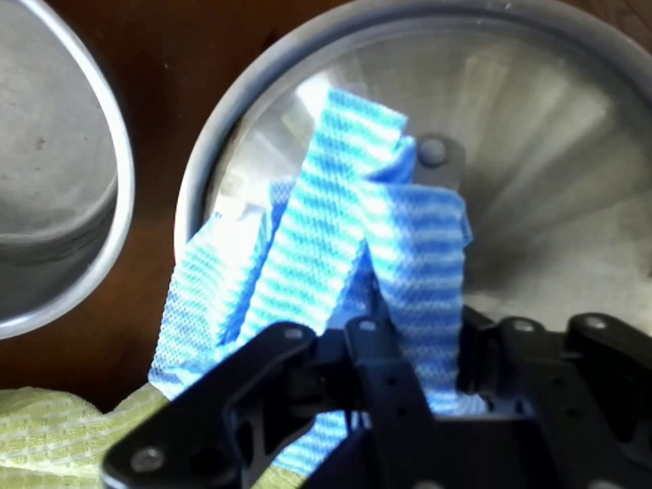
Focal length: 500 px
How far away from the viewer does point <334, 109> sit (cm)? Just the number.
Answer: 15.5
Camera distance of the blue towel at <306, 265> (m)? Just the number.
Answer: 0.156
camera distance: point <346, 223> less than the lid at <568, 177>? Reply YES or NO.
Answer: YES
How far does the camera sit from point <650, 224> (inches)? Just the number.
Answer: 7.5
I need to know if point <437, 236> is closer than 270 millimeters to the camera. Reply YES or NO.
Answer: YES
